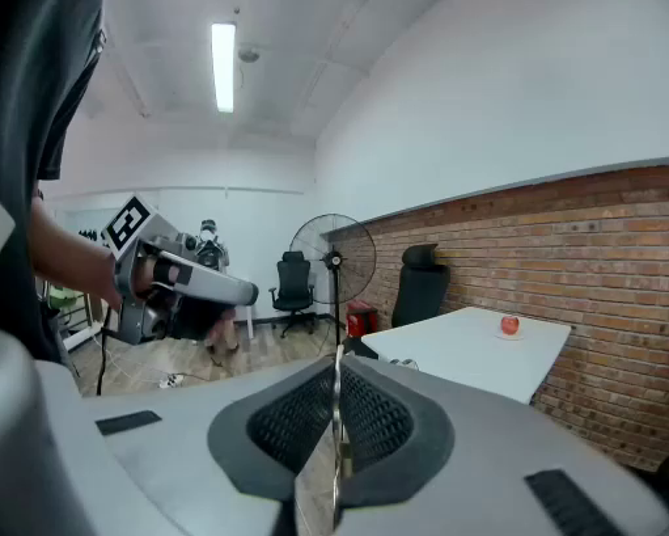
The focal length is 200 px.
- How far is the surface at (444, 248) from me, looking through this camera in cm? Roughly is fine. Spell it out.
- one hundred thirty-one centimetres
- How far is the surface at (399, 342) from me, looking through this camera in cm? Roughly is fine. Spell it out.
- seventy-six centimetres
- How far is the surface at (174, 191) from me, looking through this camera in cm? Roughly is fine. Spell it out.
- two hundred forty-four centimetres
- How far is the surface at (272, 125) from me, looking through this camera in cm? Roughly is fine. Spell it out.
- two hundred seventy-six centimetres
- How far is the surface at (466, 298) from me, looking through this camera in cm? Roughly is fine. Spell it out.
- one hundred sixteen centimetres
